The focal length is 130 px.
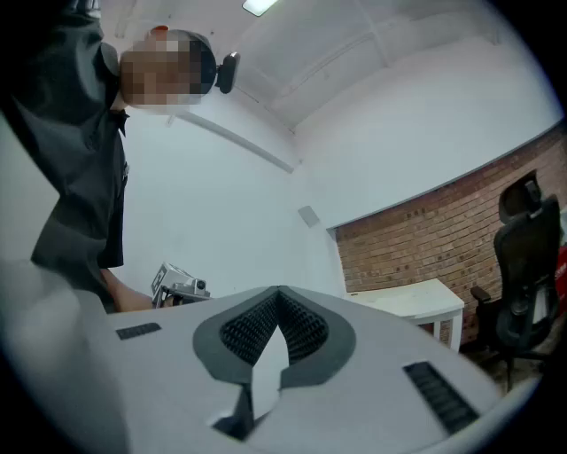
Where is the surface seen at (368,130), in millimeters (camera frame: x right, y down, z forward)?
(913, -965, 1095)

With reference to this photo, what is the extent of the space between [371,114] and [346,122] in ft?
1.00

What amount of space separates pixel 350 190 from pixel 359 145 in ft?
1.65

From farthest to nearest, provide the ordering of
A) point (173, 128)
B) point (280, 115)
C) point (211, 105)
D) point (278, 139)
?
point (280, 115)
point (278, 139)
point (211, 105)
point (173, 128)

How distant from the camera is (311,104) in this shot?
1556 mm

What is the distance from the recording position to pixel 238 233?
2.798ft

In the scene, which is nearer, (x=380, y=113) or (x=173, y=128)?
(x=173, y=128)

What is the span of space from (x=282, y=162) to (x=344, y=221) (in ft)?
2.96

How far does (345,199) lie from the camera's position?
48.16 inches

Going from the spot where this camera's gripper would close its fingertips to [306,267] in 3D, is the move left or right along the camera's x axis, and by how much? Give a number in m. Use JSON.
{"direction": "right", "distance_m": 0.235}

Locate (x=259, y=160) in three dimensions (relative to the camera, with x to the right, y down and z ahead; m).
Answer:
(-0.216, -0.611, 1.246)

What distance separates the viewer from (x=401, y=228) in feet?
3.05

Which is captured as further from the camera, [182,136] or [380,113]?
[380,113]

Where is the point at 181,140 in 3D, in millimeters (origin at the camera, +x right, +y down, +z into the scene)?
(-727, -599, 750)

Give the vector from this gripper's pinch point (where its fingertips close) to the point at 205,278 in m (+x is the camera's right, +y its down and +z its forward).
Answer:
(-0.386, 0.241, 0.513)

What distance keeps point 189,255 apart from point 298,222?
0.99m

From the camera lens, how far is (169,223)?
0.58 metres

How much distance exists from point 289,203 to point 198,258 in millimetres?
952

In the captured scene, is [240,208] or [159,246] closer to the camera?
[159,246]

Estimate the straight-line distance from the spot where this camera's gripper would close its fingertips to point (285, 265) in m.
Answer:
0.96

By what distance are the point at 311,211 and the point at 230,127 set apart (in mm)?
1117

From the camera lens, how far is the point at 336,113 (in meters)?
1.40

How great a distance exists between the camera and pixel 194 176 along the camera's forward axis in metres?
0.76

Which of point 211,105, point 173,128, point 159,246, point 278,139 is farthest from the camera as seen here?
point 278,139

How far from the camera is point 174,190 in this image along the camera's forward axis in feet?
2.12

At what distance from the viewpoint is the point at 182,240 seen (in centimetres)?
60.8

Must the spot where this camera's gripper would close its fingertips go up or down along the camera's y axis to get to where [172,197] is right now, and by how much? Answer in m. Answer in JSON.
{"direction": "up", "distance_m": 0.197}
